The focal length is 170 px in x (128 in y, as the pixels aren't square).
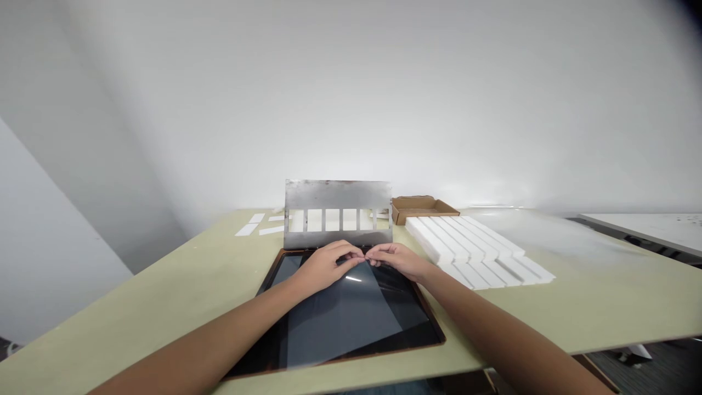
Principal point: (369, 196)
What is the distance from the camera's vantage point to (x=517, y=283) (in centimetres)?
39.2

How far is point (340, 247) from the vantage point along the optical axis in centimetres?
33.0

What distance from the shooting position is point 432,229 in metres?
0.541

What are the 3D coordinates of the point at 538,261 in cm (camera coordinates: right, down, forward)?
(47.1, 24.0, 48.5)

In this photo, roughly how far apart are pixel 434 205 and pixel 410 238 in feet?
1.114

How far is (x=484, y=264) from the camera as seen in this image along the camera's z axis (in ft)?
1.414

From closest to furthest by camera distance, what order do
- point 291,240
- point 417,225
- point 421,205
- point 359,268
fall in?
point 359,268 < point 291,240 < point 417,225 < point 421,205

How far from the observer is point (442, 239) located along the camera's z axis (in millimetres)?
490

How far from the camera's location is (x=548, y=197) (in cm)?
97.4

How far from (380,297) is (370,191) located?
31.6 cm

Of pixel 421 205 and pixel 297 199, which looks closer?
pixel 297 199

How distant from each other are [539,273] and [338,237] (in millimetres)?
502

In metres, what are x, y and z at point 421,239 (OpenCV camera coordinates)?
(0.152, 0.169, 0.511)

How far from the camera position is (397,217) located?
62.6 centimetres

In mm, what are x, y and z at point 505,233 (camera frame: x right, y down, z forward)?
(526, 191, 673)

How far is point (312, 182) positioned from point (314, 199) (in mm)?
60

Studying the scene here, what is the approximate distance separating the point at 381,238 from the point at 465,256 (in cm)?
21.8

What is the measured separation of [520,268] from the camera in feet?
1.376

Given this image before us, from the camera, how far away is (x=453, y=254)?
436 mm

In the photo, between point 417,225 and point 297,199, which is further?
point 417,225

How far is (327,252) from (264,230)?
35.9cm

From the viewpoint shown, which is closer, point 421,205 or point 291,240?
point 291,240

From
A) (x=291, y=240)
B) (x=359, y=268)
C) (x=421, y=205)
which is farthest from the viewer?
(x=421, y=205)
